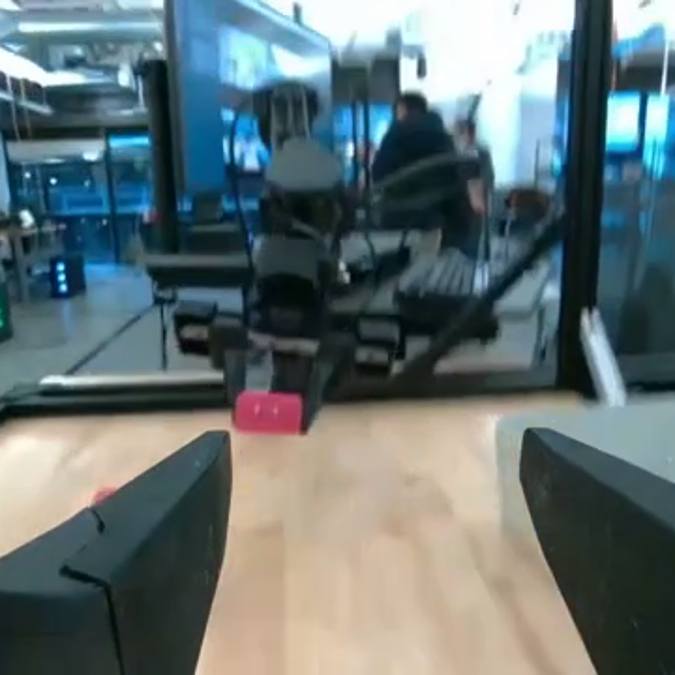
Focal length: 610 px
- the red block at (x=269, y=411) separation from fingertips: 32.4 cm.
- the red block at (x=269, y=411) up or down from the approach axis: Down.
